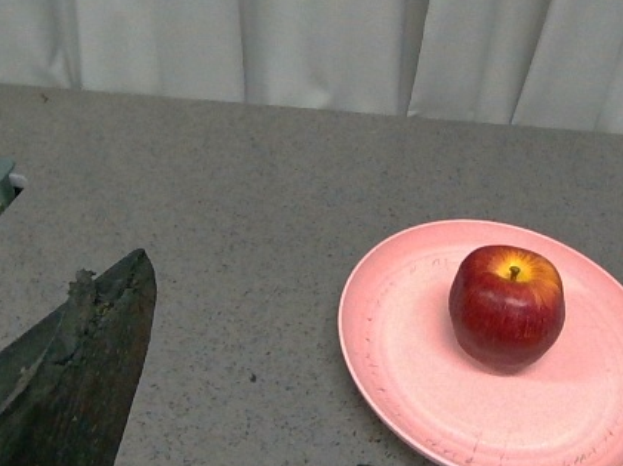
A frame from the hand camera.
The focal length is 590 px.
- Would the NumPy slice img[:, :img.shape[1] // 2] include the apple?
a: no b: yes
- a: no
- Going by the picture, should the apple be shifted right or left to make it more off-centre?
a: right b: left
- a: right
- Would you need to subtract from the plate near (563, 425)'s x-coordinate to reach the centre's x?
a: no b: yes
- b: yes
